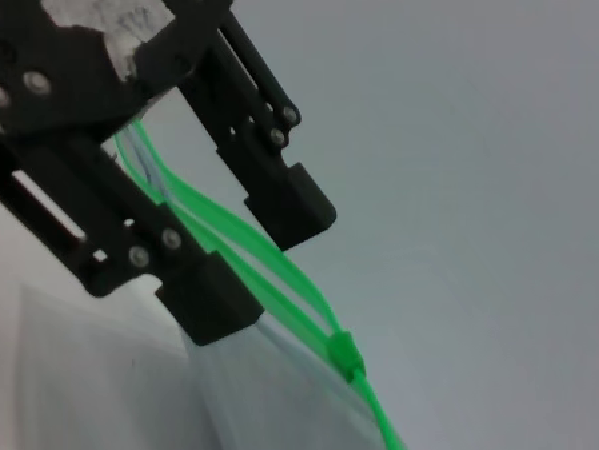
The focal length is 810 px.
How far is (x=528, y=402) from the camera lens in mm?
443

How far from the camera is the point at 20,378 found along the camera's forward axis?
35.7cm

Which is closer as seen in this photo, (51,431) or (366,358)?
(51,431)

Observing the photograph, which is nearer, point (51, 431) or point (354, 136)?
point (51, 431)

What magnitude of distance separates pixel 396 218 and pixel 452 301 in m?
0.06

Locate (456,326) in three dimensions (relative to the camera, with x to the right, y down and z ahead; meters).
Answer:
(0.090, 0.058, 0.470)

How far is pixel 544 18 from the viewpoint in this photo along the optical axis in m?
0.45

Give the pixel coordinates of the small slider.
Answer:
[344, 355]

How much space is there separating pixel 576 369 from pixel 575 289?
0.135 feet

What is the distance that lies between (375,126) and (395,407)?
173 millimetres

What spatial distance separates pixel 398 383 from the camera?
492 mm

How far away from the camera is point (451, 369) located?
47.1 centimetres

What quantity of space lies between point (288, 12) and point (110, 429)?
313 mm

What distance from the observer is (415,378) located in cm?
48.5

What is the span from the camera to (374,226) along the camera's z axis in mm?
507

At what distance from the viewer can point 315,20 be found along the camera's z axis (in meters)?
0.54

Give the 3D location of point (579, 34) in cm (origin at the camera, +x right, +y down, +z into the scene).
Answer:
(14.9, -10.2, 43.8)
